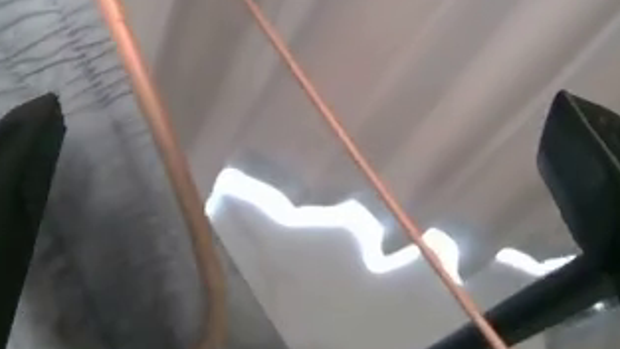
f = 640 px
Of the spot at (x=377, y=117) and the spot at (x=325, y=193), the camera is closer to the spot at (x=377, y=117).
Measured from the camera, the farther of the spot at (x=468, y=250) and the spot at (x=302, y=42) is the spot at (x=468, y=250).
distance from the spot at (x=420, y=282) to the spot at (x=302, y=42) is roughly 0.6 m
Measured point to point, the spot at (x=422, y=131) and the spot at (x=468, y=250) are 0.4 m apart.
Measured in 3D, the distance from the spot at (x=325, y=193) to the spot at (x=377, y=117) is 0.2 m.
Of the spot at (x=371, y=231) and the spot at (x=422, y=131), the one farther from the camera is the spot at (x=371, y=231).
